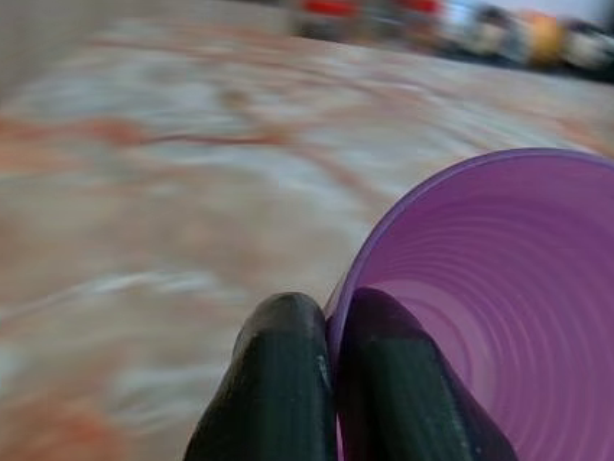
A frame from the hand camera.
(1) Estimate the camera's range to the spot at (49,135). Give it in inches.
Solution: 16.8 in.
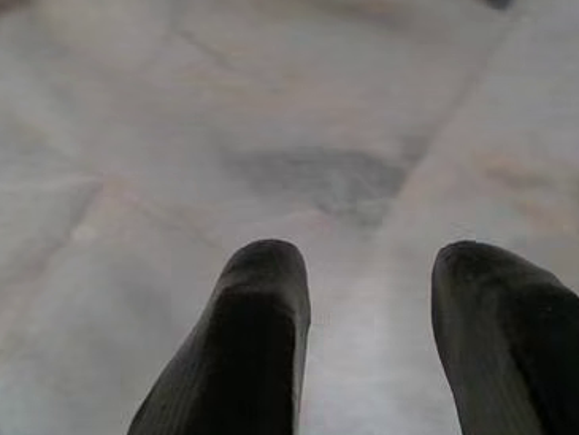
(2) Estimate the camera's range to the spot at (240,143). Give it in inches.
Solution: 28.4 in.
